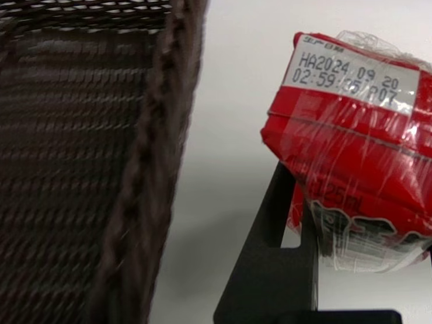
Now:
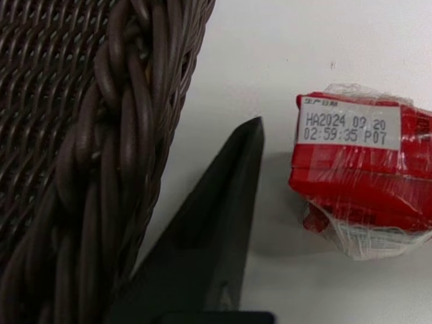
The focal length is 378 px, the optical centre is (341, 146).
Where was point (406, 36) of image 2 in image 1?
hidden
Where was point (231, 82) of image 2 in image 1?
[212, 135]
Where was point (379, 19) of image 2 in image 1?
hidden
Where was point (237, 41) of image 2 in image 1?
[216, 104]
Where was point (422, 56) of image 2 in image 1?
hidden
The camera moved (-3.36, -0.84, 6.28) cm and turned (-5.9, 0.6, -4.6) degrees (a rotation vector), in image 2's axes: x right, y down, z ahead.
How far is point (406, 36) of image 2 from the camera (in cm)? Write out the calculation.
Same point in image 1: hidden, so can't triangulate
Depth ≈ 20.3 cm
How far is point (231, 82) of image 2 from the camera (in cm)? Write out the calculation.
Same point in image 1: (212, 135)
Lens distortion: small
Without the rotation = (212, 135) rotated by (5.9, -0.6, 4.6) degrees = (209, 85)
Parallax in x = 209 - 231 = -22 px
Pixels from centre = 209 - 341 = -132 px
Depth = (focal length × move right - pixels from centre × move ahead) / parallax = (378 × (-3.36) - (-132) × 6.28) / (-22) = (-1270.08 - (-828.96)) / (-22) = -441.12 / (-22) = 20.1 cm
